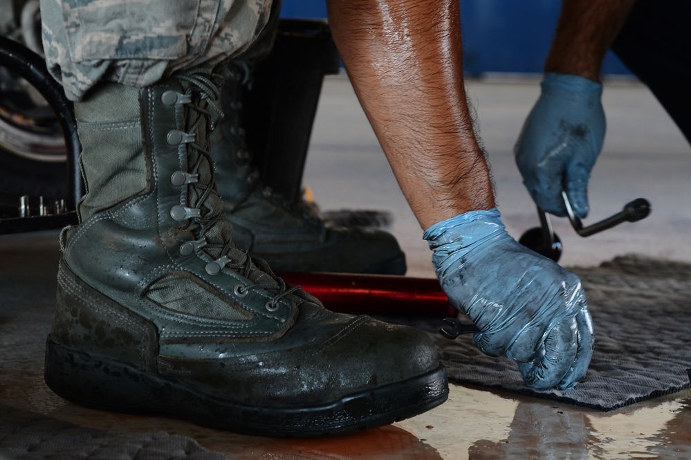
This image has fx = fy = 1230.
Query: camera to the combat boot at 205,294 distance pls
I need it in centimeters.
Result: roughly 95.8 cm
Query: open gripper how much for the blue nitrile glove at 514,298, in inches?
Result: roughly 3.5 in
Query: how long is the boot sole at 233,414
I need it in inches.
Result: roughly 11.9 in
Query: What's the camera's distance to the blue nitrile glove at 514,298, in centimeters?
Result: roughly 98.8 cm
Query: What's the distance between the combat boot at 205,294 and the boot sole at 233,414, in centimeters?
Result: roughly 9.5 cm
